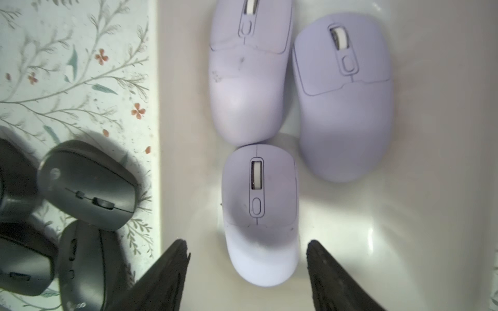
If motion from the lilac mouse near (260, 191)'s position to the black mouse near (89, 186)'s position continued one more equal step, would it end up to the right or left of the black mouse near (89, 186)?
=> left
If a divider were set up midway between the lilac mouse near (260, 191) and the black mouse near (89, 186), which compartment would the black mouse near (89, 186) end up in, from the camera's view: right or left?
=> left
